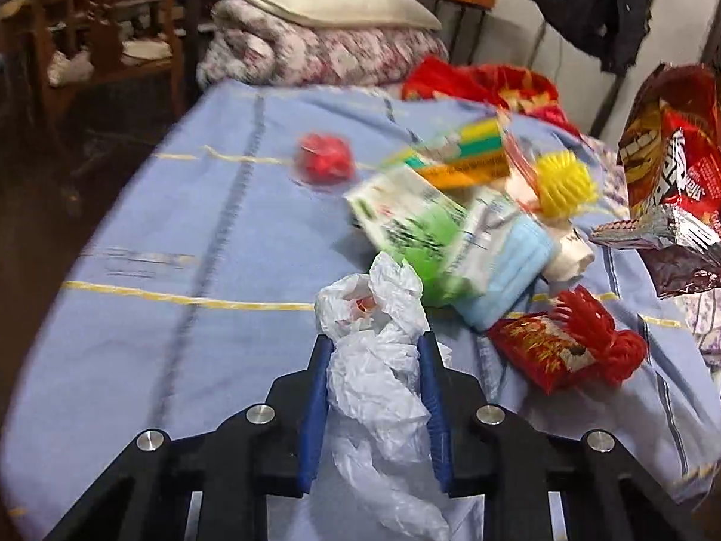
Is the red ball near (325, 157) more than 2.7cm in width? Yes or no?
Yes
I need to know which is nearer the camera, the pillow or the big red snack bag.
The big red snack bag
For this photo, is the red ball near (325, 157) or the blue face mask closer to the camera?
The blue face mask
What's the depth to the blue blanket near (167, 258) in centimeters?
21.1cm
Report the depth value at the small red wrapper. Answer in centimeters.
17.3cm
